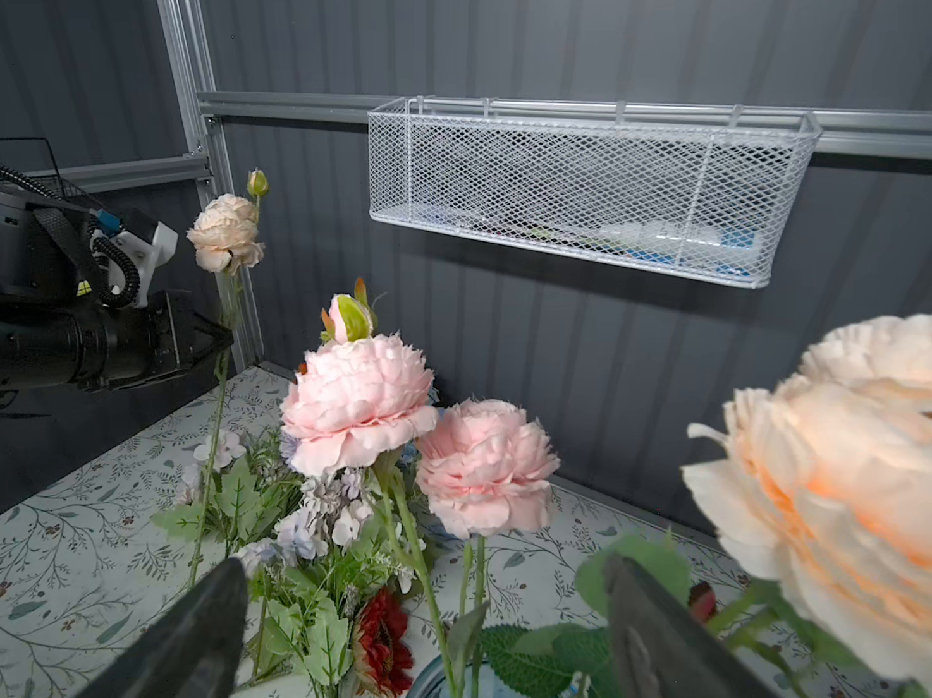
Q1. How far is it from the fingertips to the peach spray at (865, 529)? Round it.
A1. roughly 0.10 m

